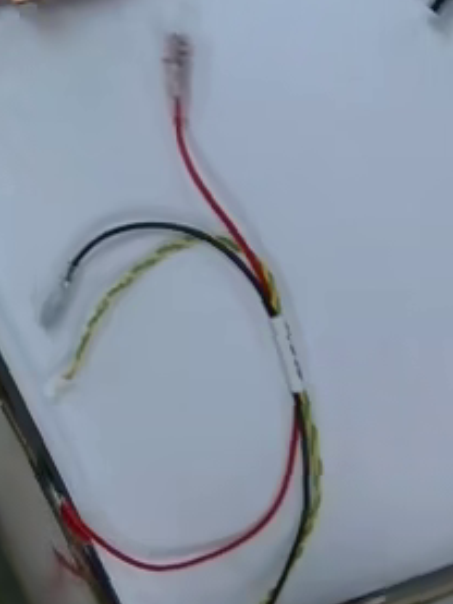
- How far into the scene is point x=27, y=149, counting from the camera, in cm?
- 26.0 centimetres.
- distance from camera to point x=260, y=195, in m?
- 0.249 metres.
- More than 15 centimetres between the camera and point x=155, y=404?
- Yes.
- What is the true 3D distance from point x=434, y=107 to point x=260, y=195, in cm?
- 5.4 centimetres.
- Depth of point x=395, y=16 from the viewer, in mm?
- 235 millimetres.
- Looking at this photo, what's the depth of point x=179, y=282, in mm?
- 257 millimetres.
